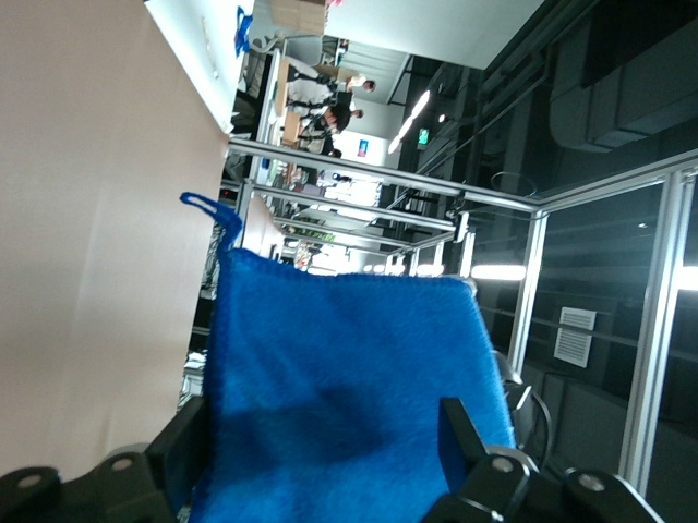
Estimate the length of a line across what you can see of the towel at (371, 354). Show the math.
Actual size ≈ 11.6 cm
Edge pixels: (207, 359), (491, 352)
Apparent size = √((491 - 207)² + (359 - 352)²) = 284 px
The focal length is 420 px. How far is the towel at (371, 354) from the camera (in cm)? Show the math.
Depth = focal length · actual size / apparent size = 420 · 11.6 / 284 = 17.2 cm
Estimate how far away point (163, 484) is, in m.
0.11
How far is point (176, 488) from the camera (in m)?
0.12
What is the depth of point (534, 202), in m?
1.48
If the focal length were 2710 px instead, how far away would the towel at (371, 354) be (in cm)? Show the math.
Depth = focal length · actual size / apparent size = 2710 · 11.6 / 284 = 110.7 cm
